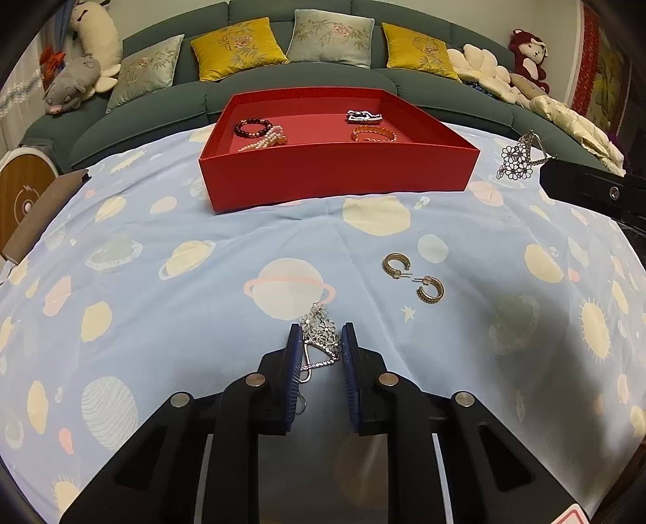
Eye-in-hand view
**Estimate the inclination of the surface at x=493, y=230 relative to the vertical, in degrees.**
Approx. 90°

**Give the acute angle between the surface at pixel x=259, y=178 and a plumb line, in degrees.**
Approx. 1°

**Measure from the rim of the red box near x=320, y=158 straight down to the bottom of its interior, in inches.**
Approx. 2 inches

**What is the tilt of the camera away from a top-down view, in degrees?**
Approx. 39°

